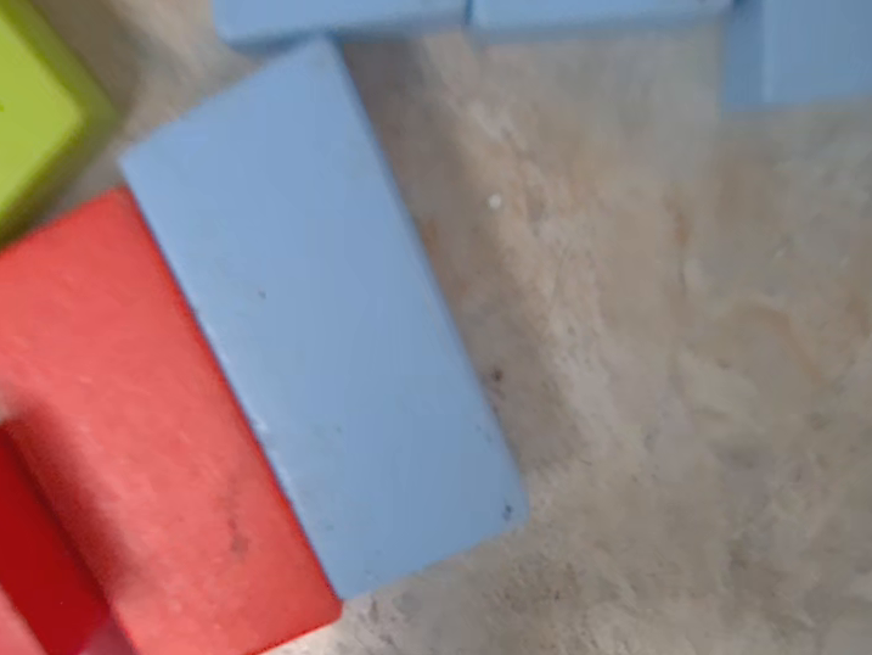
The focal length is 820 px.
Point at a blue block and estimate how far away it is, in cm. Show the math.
Pixel: (264, 188)
Edges: (224, 371), (432, 274)
Apparent size = √((432 − 224)² + (371 − 274)²) = 230 px
Actual size ≈ 2.9 cm
Depth = focal length × actual size ÷ apparent size = 820 × 2.9 ÷ 230 = 10.3 cm
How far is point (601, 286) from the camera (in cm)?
11.5
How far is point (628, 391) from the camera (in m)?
0.119
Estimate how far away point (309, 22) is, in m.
0.094
